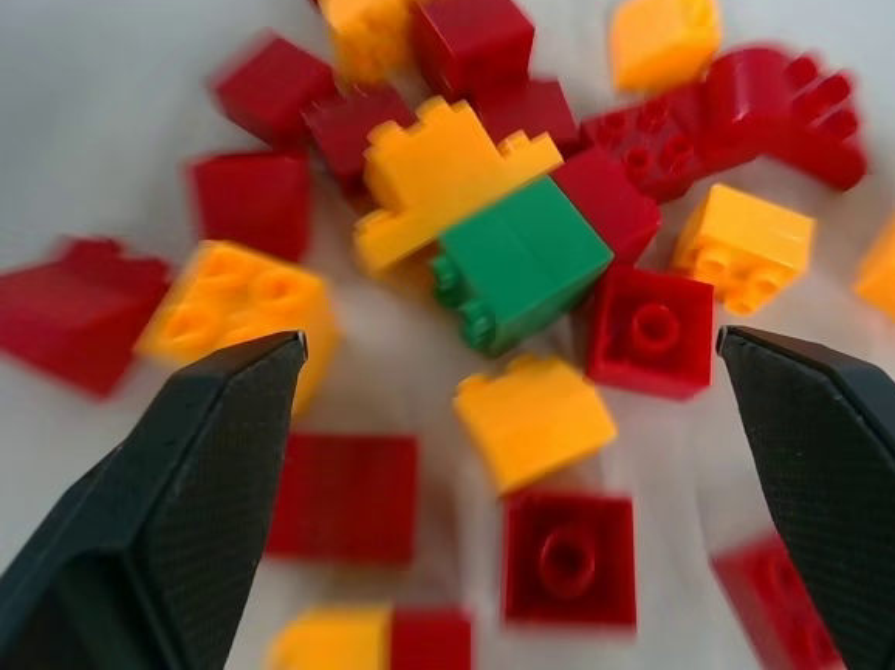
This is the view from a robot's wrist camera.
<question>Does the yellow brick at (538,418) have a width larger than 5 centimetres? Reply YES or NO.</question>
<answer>NO</answer>
